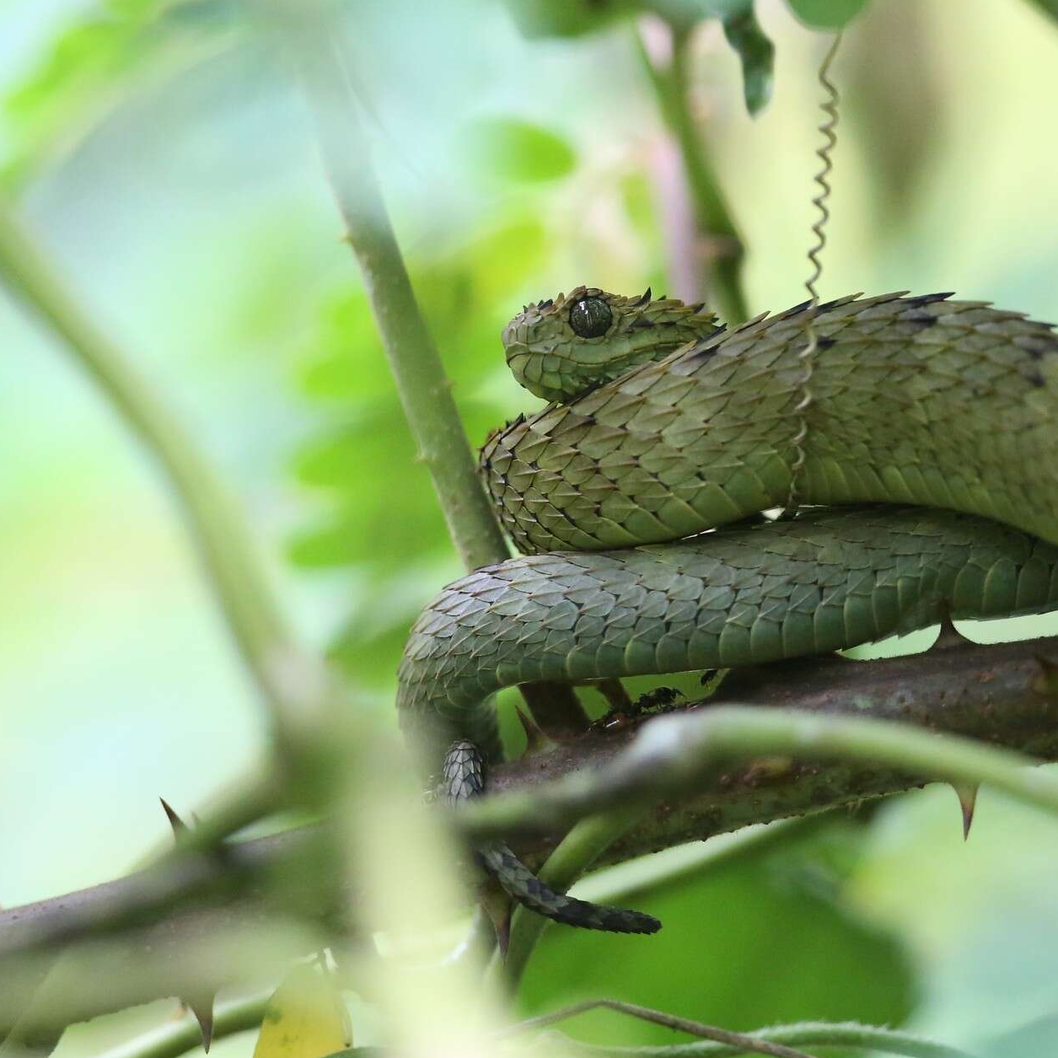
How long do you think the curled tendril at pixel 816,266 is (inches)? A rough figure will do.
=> 3 in
